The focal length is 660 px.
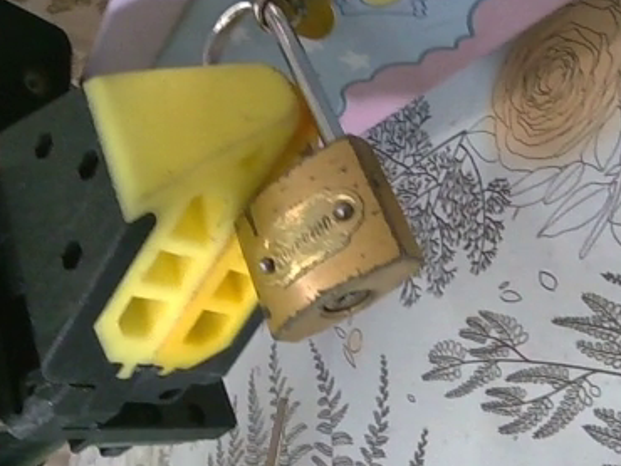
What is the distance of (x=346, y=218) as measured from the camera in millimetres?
113

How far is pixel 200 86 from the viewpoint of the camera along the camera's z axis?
0.410ft

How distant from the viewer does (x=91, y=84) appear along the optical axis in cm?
12.5

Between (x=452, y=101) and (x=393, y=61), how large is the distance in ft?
0.10

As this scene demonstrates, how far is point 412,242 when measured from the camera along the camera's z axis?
113mm

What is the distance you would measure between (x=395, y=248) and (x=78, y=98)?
0.07 m

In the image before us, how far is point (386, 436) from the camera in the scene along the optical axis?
0.572 ft

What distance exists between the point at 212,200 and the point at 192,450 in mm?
212

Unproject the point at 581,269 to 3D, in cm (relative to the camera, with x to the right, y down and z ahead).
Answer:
(5.3, 0.7, 13.5)

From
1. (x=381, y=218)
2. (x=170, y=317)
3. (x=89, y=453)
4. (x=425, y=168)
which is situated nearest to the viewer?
(x=381, y=218)

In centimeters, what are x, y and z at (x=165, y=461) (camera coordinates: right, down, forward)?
(-7.6, 12.0, 32.9)

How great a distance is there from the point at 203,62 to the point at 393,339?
0.09 m

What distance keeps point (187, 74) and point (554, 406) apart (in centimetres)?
9.6

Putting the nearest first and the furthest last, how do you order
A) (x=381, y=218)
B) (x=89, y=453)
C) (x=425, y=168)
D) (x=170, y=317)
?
(x=381, y=218)
(x=170, y=317)
(x=425, y=168)
(x=89, y=453)

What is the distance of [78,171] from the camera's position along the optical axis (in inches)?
4.82

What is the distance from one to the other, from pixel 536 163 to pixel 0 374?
0.13 m

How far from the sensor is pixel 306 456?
0.681 ft

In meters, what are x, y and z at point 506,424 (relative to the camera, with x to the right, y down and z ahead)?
(0.041, 0.041, 0.141)

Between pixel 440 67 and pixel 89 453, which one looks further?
pixel 89 453

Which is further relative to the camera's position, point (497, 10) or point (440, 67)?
point (440, 67)

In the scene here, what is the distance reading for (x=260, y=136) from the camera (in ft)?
0.40

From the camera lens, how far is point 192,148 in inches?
4.59

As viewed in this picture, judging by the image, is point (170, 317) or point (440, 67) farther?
point (440, 67)
